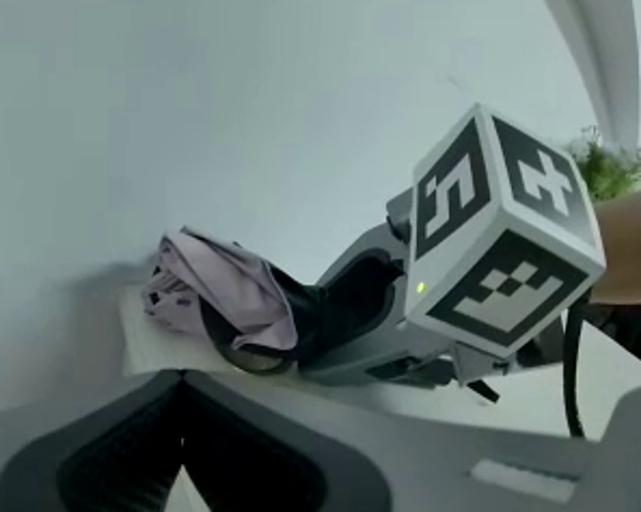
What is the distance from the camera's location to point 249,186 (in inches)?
11.65

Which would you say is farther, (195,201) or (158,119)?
(195,201)

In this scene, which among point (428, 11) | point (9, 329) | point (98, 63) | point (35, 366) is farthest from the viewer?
point (428, 11)

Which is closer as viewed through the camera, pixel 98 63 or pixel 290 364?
pixel 98 63

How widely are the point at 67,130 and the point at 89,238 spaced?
0.092m

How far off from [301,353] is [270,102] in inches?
8.12

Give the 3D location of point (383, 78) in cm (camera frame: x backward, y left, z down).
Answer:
(-34.6, -7.9, -18.7)

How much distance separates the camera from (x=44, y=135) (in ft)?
0.519

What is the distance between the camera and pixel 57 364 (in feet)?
0.815

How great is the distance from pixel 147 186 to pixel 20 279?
13.8cm

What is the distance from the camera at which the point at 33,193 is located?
17.0cm

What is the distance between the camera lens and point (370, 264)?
25.5 cm

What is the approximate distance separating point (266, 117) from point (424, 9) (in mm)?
252

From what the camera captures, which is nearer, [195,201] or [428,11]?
[195,201]

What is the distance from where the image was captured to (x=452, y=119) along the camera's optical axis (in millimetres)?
466

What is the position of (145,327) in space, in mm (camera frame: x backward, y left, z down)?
(-220, 126, 58)

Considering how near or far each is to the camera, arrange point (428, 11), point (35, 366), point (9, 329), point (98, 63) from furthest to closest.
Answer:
point (428, 11) → point (35, 366) → point (9, 329) → point (98, 63)

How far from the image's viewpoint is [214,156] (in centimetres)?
25.8

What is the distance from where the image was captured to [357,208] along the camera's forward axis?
410 mm

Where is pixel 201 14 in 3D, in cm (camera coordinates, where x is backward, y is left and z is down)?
(-19.5, 7.4, -18.3)

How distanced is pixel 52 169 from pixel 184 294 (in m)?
0.137

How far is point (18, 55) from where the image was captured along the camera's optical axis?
4.82 inches

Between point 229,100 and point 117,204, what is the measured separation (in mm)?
128
